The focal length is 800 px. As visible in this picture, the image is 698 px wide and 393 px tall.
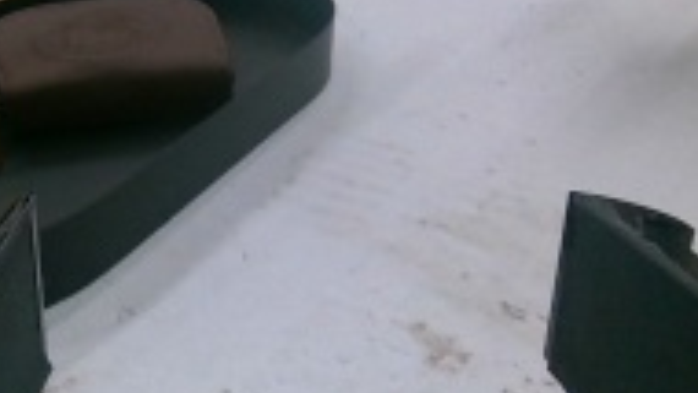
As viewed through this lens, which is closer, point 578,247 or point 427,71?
point 578,247

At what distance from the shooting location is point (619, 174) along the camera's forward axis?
0.334 metres

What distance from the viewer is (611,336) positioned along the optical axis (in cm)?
9.9

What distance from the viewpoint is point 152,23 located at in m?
0.359

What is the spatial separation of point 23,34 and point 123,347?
18.0cm

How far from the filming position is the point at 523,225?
29.9 cm

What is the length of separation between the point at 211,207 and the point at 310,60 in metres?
0.096

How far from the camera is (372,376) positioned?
22.8 cm

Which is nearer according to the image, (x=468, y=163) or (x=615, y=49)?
(x=468, y=163)

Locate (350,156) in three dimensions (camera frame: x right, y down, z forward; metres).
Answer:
(-0.001, -0.016, 0.332)

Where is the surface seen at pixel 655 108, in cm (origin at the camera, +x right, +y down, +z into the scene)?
(13.6, -3.9, 38.7)

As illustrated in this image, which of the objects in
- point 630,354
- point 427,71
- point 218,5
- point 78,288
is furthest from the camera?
point 218,5

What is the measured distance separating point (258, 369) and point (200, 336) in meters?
0.022

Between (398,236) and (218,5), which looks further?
(218,5)

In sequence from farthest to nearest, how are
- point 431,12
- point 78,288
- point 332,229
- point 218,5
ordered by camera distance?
point 431,12, point 218,5, point 332,229, point 78,288

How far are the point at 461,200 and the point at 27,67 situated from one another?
18.3 cm

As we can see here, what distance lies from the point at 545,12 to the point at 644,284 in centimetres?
41.4

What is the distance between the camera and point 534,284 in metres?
0.271

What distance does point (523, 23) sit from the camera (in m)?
0.467

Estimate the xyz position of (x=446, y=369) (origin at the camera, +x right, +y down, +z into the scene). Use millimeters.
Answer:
(27, 50, 234)

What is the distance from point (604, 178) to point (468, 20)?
0.166 metres

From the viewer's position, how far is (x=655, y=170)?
340 millimetres

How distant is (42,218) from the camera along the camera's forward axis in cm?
27.6
